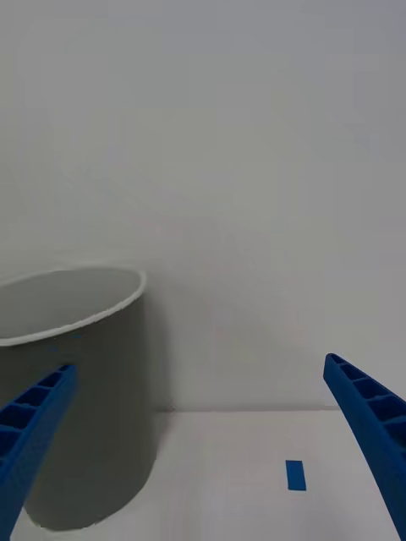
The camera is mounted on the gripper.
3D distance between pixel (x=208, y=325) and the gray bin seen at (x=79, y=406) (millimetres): 195
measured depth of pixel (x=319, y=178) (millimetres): 364
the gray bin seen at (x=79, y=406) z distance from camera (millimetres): 284
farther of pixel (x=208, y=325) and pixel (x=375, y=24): pixel (x=208, y=325)
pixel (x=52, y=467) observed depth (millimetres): 297
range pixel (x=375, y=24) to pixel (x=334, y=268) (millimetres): 247
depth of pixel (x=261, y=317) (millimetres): 424
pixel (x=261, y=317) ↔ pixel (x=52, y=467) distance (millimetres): 274
